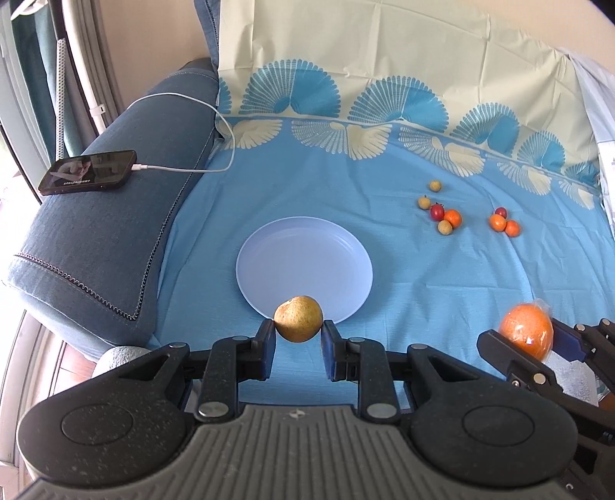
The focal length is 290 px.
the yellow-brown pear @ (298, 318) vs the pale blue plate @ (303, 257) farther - the pale blue plate
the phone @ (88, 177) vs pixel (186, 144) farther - pixel (186, 144)
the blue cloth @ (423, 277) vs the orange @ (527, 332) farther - the blue cloth
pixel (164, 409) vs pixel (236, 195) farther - pixel (236, 195)
